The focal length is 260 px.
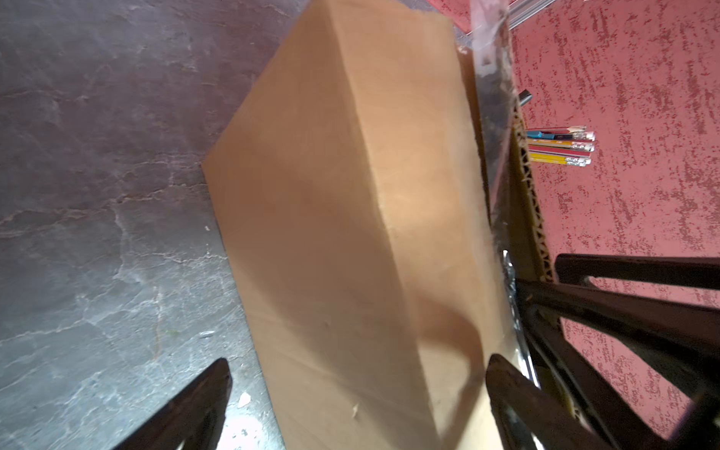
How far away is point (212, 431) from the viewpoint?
0.274 ft

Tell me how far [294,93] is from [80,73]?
170 mm

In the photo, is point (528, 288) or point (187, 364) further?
point (187, 364)

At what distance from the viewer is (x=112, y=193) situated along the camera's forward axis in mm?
156

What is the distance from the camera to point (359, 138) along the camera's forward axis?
0.07 m

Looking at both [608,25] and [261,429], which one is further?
[608,25]

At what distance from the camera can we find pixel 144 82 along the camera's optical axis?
0.17 metres

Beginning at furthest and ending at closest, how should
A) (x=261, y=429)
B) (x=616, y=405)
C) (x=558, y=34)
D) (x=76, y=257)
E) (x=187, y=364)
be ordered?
(x=558, y=34) → (x=261, y=429) → (x=187, y=364) → (x=76, y=257) → (x=616, y=405)

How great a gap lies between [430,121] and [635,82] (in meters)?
0.65

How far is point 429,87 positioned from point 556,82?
66.1cm

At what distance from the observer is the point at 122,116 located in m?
0.16

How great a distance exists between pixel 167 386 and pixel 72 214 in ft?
0.36

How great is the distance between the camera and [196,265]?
0.593ft

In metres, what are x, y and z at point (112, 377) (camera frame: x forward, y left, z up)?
(0.147, 0.142, -0.082)

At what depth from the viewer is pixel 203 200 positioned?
0.621 ft

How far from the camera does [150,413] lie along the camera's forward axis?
156 millimetres

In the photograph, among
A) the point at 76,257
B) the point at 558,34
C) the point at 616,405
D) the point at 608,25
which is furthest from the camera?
the point at 558,34

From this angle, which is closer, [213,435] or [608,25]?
[213,435]

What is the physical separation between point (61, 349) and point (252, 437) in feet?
0.42

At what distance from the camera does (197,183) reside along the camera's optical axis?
0.616 feet

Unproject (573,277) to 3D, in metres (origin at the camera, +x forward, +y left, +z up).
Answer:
(0.136, -0.112, -0.026)

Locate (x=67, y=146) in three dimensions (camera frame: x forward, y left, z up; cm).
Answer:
(14.6, 16.8, 4.2)

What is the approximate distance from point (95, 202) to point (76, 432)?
11.6 cm
